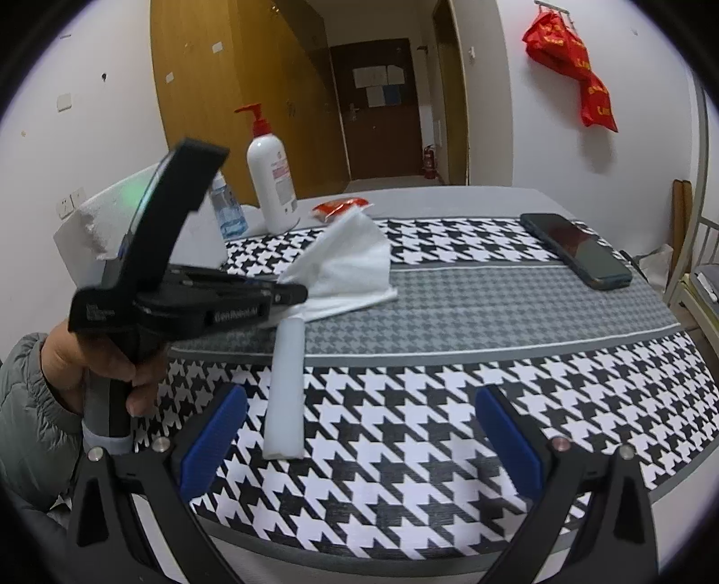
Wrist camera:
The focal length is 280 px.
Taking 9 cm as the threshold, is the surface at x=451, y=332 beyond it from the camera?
yes

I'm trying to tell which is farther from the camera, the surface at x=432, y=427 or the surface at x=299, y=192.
the surface at x=299, y=192

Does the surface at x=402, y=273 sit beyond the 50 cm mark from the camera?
no

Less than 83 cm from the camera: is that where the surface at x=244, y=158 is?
no

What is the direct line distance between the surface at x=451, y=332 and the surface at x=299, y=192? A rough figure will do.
about 195 cm

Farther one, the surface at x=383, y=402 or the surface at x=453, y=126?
the surface at x=453, y=126

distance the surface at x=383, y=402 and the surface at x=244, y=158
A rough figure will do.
about 151 cm

